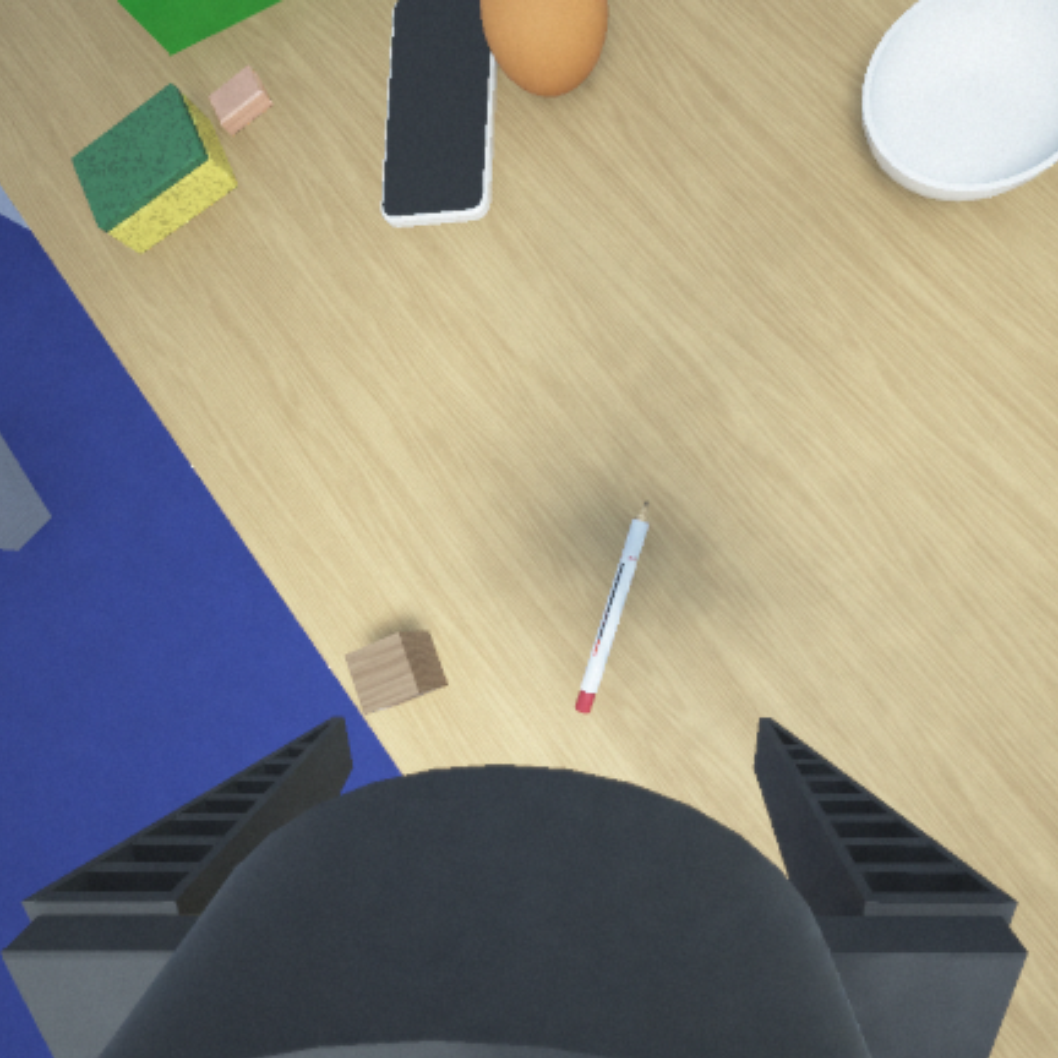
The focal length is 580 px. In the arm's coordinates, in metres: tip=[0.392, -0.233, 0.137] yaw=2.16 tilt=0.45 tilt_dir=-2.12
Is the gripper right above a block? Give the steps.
Block: at (395, 669)
Going straight down, the gripper lands at: (648, 665)
Offset right in the picture: about -0.129 m
Offset up in the picture: about -0.003 m
Picture right, in the arm's axes = (cos(yaw), sin(yaw)) = (cos(2.16), sin(2.16)) = (-0.556, 0.831)
Picture up, in the arm's axes = (-sin(yaw), cos(yaw)) = (-0.831, -0.556)
Move = offset right * picture right + offset up * picture up = -0.129 * (-0.556, 0.831) + (-0.003) * (-0.831, -0.556) = (0.074, -0.106) m
New position = tip + move = (0.392, -0.233) + (0.074, -0.106) = (0.466, -0.339) m
Distance to move = sqrt(0.074^2 + (-0.106)^2) = 0.129 m
Lined up (within 0.02 m)? 0.129 >= 0.02, so no
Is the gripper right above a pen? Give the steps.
Pen: at (613, 611)
Going straight down, the gripper lands at: (648, 665)
Offset right in the picture: about -0.017 m
Offset up in the picture: about 0.030 m
Picture right, in the arm's axes = (cos(yaw), sin(yaw)) = (cos(2.16), sin(2.16)) = (-0.556, 0.831)
Picture up, in the arm's axes = (-sin(yaw), cos(yaw)) = (-0.831, -0.556)
Move = offset right * picture right + offset up * picture up = -0.017 * (-0.556, 0.831) + 0.030 * (-0.831, -0.556) = (-0.015, -0.031) m
New position = tip + move = (0.392, -0.233) + (-0.015, -0.031) = (0.377, -0.264) m
Distance to move = sqrt((-0.015)^2 + (-0.031)^2) = 0.034 m
Lined up (within 0.02 m)? 0.034 >= 0.02, so no
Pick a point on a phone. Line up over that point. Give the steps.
Phone: at (439, 113)
Going straight down, the gripper lands at: (648, 665)
Offset right in the picture: about -0.123 m
Offset up in the picture: about 0.323 m
Picture right, in the arm's axes = (cos(yaw), sin(yaw)) = (cos(2.16), sin(2.16)) = (-0.556, 0.831)
Picture up, in the arm's axes = (-sin(yaw), cos(yaw)) = (-0.831, -0.556)
Move = offset right * picture right + offset up * picture up = -0.123 * (-0.556, 0.831) + 0.323 * (-0.831, -0.556) = (-0.200, -0.282) m
New position = tip + move = (0.392, -0.233) + (-0.200, -0.282) = (0.192, -0.515) m
Distance to move = sqrt((-0.200)^2 + (-0.282)^2) = 0.346 m
Lined up before moving (within 0.02 m)? 0.346 >= 0.02, so no
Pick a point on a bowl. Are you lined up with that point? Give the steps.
Bowl: at (983, 94)
Going straight down, the gripper lands at: (648, 665)
Offset right in the picture: about 0.168 m
Offset up in the picture: about 0.289 m
Picture right, in the arm's axes = (cos(yaw), sin(yaw)) = (cos(2.16), sin(2.16)) = (-0.556, 0.831)
Picture up, in the arm's axes = (-sin(yaw), cos(yaw)) = (-0.831, -0.556)
Move = offset right * picture right + offset up * picture up = 0.168 * (-0.556, 0.831) + 0.289 * (-0.831, -0.556) = (-0.334, -0.021) m
New position = tip + move = (0.392, -0.233) + (-0.334, -0.021) = (0.058, -0.254) m
Distance to move = sqrt((-0.334)^2 + (-0.021)^2) = 0.335 m
Lined up (within 0.02 m)? 0.335 >= 0.02, so no
